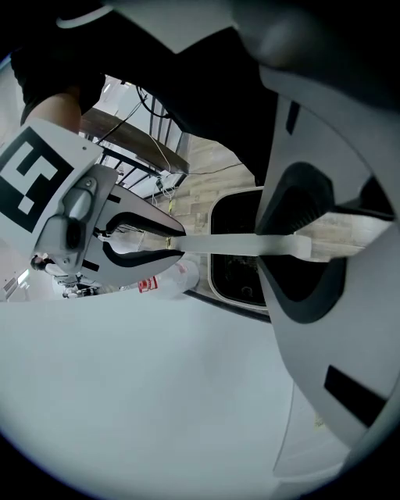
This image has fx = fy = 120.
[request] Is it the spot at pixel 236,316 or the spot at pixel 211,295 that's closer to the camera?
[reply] The spot at pixel 236,316
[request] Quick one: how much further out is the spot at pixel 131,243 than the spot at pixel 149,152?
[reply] ~1080mm
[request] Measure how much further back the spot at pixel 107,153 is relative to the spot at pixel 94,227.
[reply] ~757mm
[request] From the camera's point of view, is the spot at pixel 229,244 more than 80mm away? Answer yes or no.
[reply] Yes
